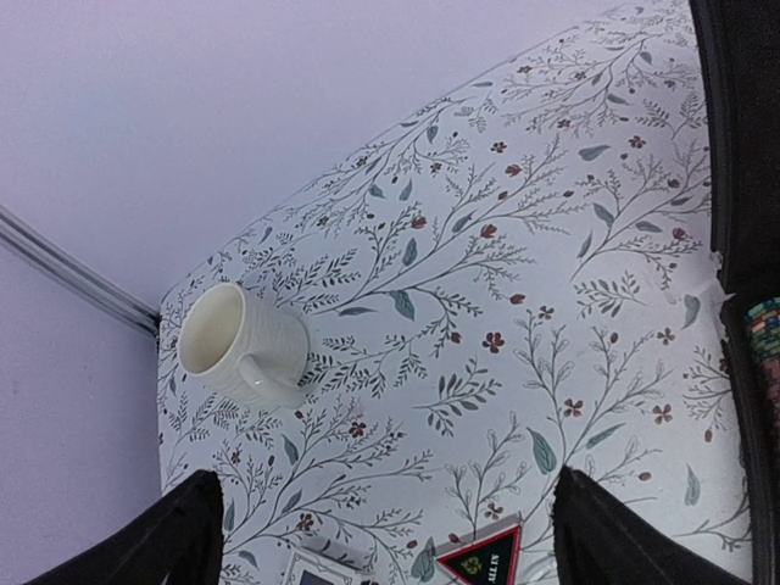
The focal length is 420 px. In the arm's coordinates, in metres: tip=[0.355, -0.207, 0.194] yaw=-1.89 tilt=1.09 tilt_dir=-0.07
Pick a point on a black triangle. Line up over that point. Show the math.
Black triangle: at (489, 561)
Going straight down, the gripper lands at: (512, 512)
Gap right in the picture ≈ -0.017 m
Gap up in the picture ≈ -0.032 m
Picture right, in the arm's axes = (cos(yaw), sin(yaw)) = (cos(-1.89), sin(-1.89)) = (-0.314, -0.949)
Picture up, in the arm's axes = (-sin(yaw), cos(yaw)) = (0.949, -0.314)
Move = gap right · picture right + gap up · picture up = -0.017 · (-0.314, -0.949) + (-0.032) · (0.949, -0.314) = (-0.025, 0.026) m
New position = tip + move = (0.355, -0.207) + (-0.025, 0.026) = (0.330, -0.181) m
Length of the move = √((-0.025)² + 0.026²) = 0.036 m
Lined up before the move (within 0.02 m)? 0.036 ≥ 0.02, so no
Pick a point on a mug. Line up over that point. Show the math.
Mug: at (245, 347)
Going straight down, the gripper lands at: (512, 512)
Gap right in the picture ≈ -0.180 m
Gap up in the picture ≈ 0.127 m
Picture right, in the arm's axes = (cos(yaw), sin(yaw)) = (cos(-1.89), sin(-1.89)) = (-0.314, -0.949)
Picture up, in the arm's axes = (-sin(yaw), cos(yaw)) = (0.949, -0.314)
Move = gap right · picture right + gap up · picture up = -0.180 · (-0.314, -0.949) + 0.127 · (0.949, -0.314) = (0.177, 0.131) m
New position = tip + move = (0.355, -0.207) + (0.177, 0.131) = (0.532, -0.076) m
Length of the move = √(0.177² + 0.131²) = 0.220 m
Lined up before the move (within 0.02 m)? 0.220 ≥ 0.02, so no
